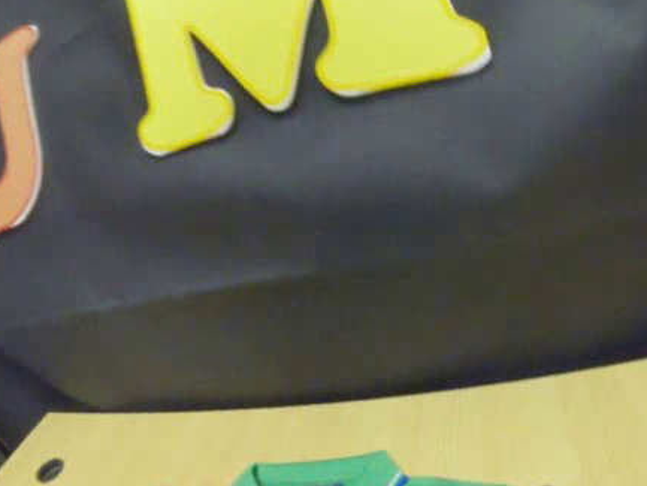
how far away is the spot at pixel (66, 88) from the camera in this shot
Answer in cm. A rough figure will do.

Close to 47 centimeters.

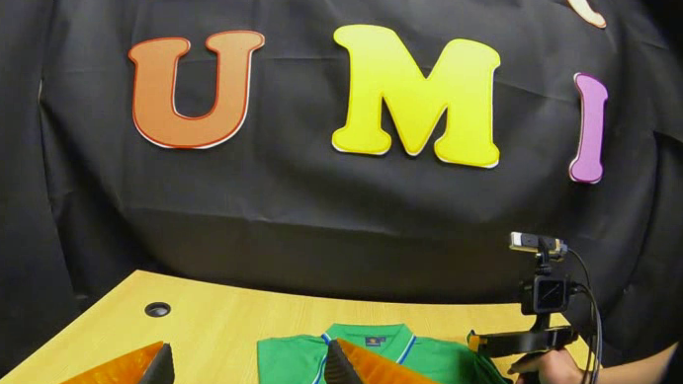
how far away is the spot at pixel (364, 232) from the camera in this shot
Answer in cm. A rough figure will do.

Close to 61 centimeters.

